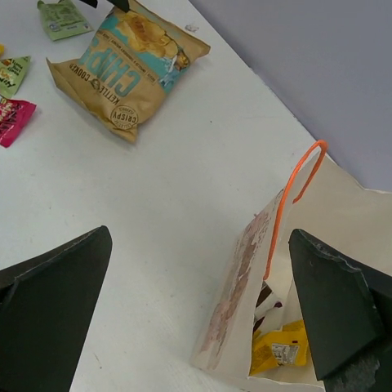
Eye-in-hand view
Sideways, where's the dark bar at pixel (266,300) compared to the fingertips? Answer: Right 8 cm.
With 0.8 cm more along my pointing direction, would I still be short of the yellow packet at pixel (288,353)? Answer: Yes.
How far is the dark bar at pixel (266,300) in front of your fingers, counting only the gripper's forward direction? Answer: About 10 cm.
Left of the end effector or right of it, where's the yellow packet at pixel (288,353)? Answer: Right.
